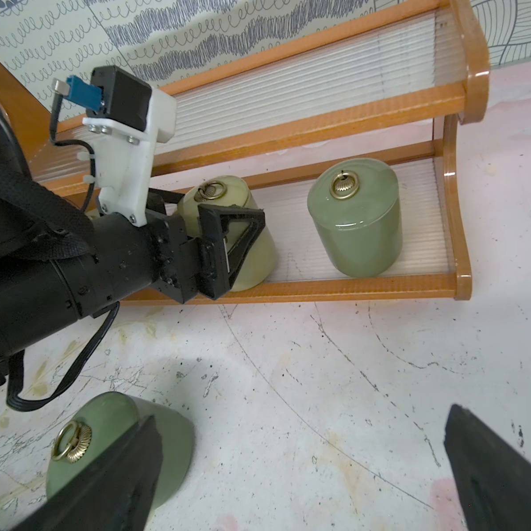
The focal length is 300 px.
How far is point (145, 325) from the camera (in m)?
0.373
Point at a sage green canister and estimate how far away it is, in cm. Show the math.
Location: (354, 196)
Endpoints: (314, 221), (400, 215)
Size in the image = sqrt((400 - 314)^2 + (221 - 215)^2) = 86 px
Real size: about 6.8 cm
Distance from the camera = focal length * real size / size in the image = 300 * 6.8 / 86 = 23.7 cm
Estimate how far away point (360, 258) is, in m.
0.254
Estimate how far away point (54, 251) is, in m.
0.173
